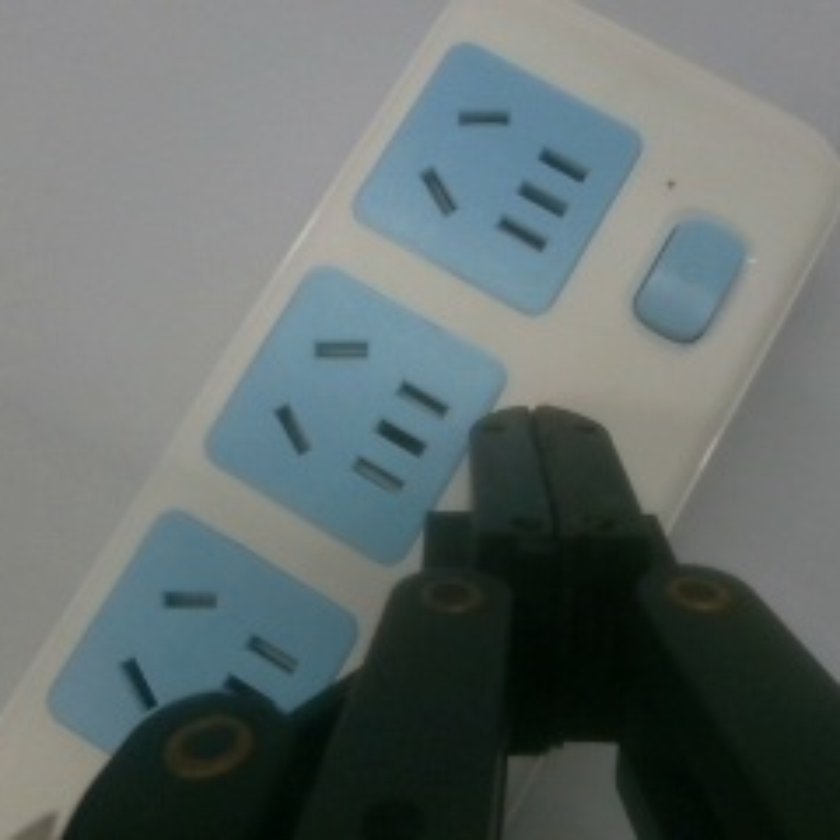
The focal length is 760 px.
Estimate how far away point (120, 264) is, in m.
0.146
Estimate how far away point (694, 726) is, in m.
0.059
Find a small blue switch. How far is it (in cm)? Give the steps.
Pixel: (698, 260)
Edge pixels: (659, 334), (720, 227)
Apparent size = sqrt((720 - 659)**2 + (334 - 227)**2) = 123 px
Actual size ~ 1.8 cm
Depth = focal length * actual size / apparent size = 760 * 1.8 / 123 = 11.1 cm
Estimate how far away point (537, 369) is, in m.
0.111
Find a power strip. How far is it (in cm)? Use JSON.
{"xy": [554, 250], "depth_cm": 11.3}
